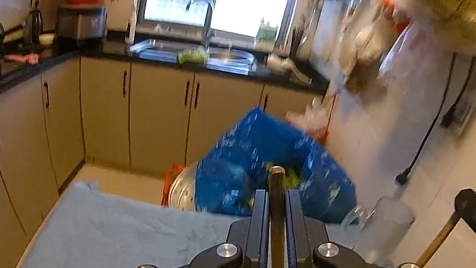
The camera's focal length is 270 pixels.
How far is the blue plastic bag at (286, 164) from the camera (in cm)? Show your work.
Actual span ≈ 41.7 cm
Opposite edges: (202, 158), (343, 169)
Apparent span = √((343 - 202)² + (169 - 158)²) = 141 px
Depth = focal length · actual span / apparent span = 270 · 41.7 / 141 = 79.9 cm
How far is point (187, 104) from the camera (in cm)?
136.0
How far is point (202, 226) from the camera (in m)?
0.474
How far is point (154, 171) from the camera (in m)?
1.519
